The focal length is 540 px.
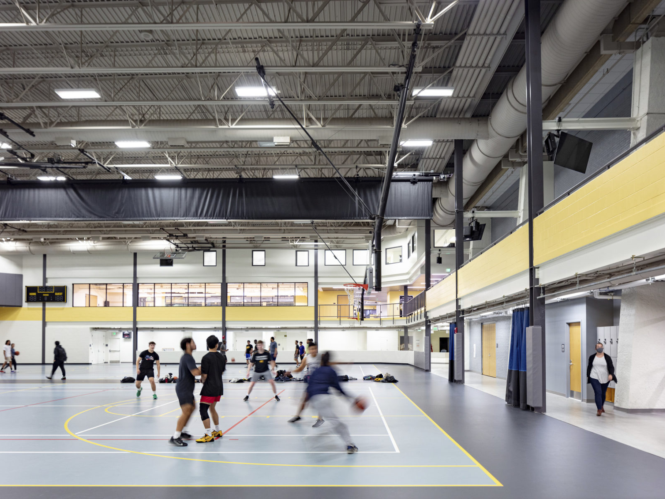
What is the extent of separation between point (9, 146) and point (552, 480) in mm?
22596

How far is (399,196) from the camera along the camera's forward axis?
23.7 m

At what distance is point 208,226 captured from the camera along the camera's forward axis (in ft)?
129

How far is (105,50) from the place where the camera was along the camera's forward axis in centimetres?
1672

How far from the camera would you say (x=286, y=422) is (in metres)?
12.6

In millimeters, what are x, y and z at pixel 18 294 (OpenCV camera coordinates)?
(-26438, 3763, 46052)

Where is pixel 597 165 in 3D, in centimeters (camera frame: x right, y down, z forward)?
(861, -272, 1737)

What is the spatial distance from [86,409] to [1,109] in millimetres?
12733

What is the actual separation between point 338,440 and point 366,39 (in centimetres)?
1137

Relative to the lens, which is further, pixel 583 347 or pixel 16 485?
pixel 583 347

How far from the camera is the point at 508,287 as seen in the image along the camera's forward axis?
53.5 ft

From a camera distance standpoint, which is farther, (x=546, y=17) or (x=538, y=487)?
(x=546, y=17)

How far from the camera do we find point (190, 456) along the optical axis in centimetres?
885

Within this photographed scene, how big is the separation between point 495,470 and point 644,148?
558 cm

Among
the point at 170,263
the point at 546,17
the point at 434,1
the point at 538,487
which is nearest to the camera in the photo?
the point at 538,487

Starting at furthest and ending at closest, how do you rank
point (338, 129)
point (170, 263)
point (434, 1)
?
1. point (170, 263)
2. point (338, 129)
3. point (434, 1)

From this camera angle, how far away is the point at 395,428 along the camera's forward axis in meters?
11.6

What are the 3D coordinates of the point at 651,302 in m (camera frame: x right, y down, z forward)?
(7.76, 1.29, 13.01)

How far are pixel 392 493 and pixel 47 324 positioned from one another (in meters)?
47.0

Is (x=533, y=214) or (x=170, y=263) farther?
(x=170, y=263)

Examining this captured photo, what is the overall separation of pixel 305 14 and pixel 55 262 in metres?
40.3

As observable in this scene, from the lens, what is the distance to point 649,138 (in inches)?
341

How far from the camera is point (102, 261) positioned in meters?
47.2
